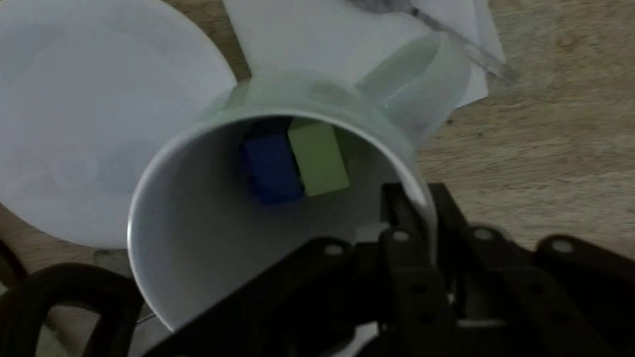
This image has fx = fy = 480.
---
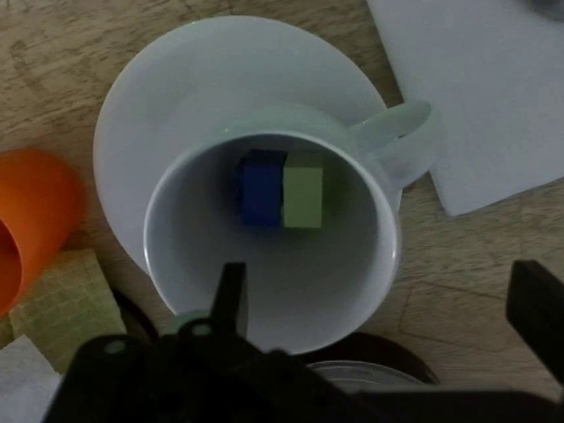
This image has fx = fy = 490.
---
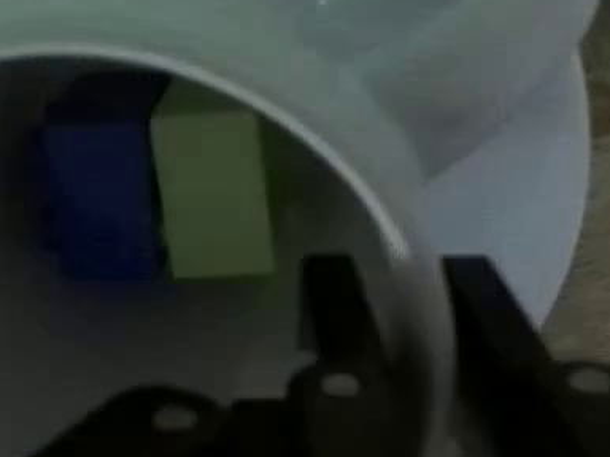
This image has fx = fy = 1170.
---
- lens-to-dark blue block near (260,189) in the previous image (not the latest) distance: 24.0 cm
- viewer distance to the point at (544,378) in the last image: 13.3 cm
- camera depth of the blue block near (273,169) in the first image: 21.0 cm
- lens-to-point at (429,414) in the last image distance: 14.5 cm
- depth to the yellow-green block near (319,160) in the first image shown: 20.6 cm
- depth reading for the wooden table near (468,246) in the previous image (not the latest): 29.1 cm
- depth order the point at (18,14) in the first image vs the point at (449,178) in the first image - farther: The point at (449,178) in the first image
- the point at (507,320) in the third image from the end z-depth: 9.6 cm
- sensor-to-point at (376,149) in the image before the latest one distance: 18.8 cm
